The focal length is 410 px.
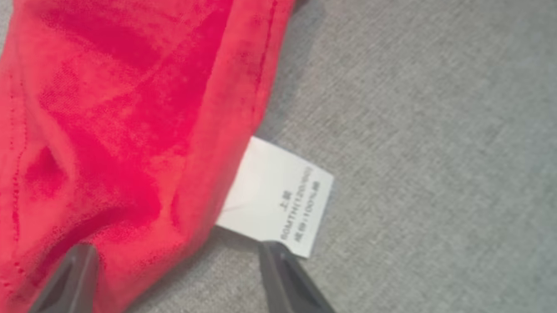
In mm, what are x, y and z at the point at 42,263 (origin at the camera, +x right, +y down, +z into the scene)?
(-58, 26, 90)

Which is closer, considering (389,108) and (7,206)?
(7,206)

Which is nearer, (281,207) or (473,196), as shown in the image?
(281,207)

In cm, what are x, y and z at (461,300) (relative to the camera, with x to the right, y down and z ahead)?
(5.0, 4.1, 12.4)

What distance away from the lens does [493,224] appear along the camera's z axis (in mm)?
137

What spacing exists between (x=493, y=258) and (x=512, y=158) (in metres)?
0.035

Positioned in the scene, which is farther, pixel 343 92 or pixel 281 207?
pixel 343 92

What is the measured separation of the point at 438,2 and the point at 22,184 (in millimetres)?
162

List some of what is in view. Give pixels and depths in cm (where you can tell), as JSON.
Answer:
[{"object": "label", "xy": [276, 197]}, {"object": "red hem", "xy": [137, 73], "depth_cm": 12.1}]

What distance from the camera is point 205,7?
0.128m

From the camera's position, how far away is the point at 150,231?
10.4 centimetres

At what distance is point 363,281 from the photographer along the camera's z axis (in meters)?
0.121

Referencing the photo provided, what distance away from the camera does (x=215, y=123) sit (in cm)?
11.2

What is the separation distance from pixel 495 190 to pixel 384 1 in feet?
0.268

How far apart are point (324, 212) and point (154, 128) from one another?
0.184ft

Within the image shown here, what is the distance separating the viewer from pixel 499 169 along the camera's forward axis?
0.145 metres

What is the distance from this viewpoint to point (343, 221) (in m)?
0.128

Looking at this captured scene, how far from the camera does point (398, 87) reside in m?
0.155
